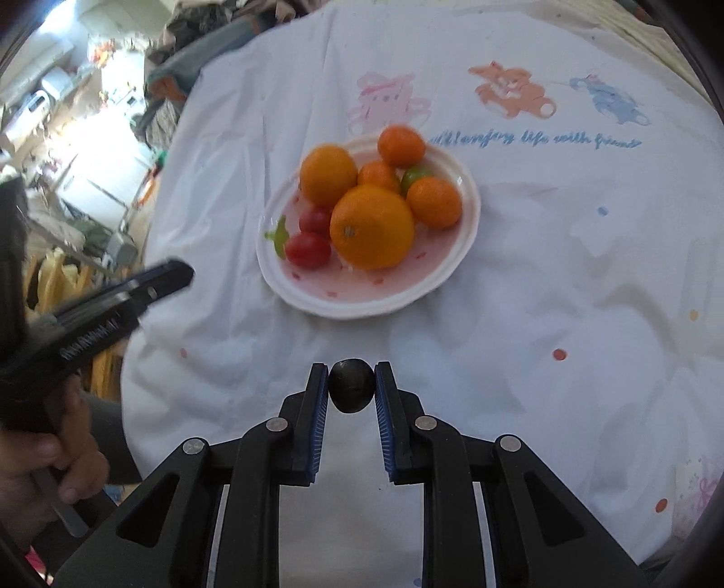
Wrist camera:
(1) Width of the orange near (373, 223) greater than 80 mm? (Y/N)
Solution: N
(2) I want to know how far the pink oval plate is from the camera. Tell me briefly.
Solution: The camera is 221 mm from the pink oval plate.
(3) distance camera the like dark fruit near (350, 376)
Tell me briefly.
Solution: Around 112 mm.
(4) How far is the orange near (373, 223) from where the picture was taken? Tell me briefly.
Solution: Somewhere near 182 mm.
